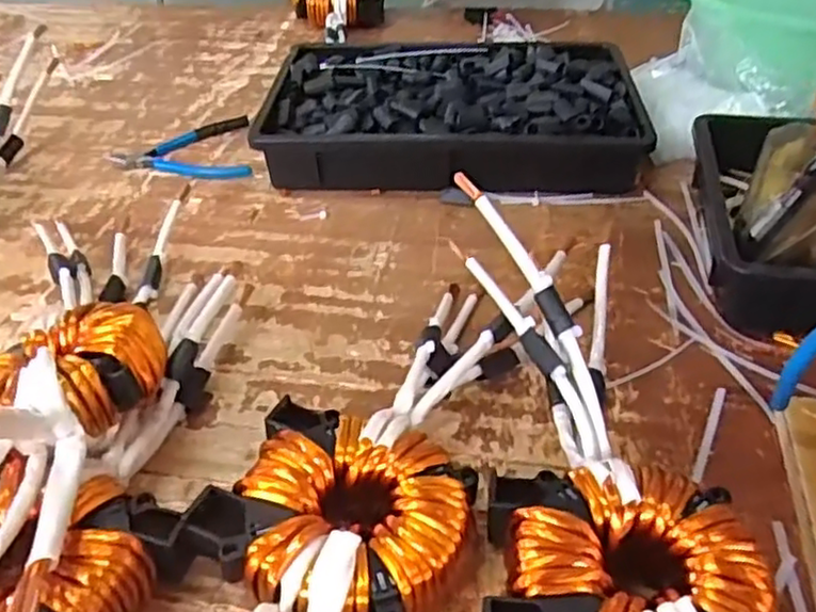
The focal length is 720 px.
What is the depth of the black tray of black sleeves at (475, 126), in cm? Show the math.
Edge pixels: (248, 131), (655, 131)
Actual span ≈ 43.1 cm
Apparent span = 655 - 248 = 407 px
Distance = focal length × actual span / apparent span = 720 × 43.1 / 407 = 76.2 cm
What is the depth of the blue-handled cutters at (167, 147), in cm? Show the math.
Edge pixels: (107, 159), (249, 124)
Actual span ≈ 15.8 cm
Apparent span = √((249 - 107)² + (159 - 124)²) = 146 px
Distance = focal length × actual span / apparent span = 720 × 15.8 / 146 = 77.9 cm
